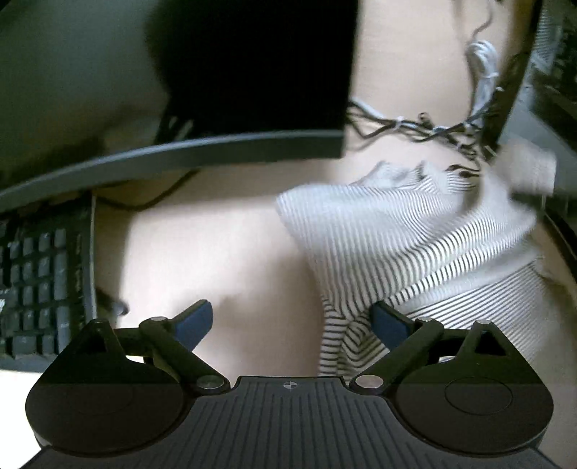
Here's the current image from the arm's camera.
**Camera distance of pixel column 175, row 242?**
211 millimeters

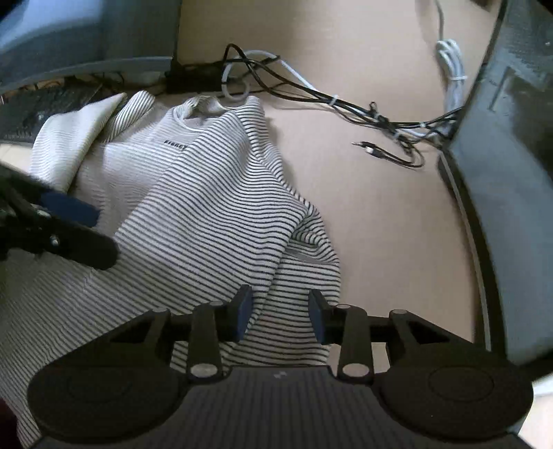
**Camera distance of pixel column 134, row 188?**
201 millimeters

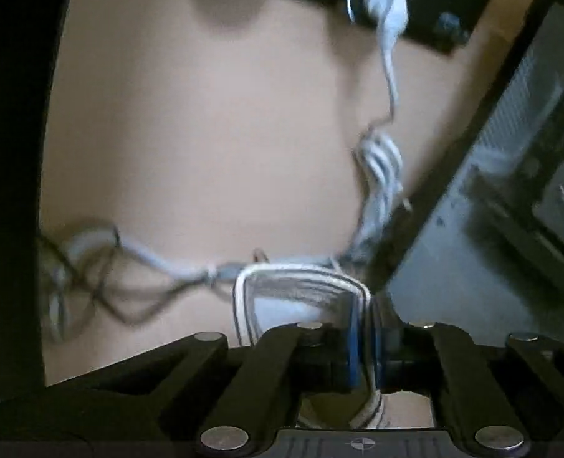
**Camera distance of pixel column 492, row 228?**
400 millimeters

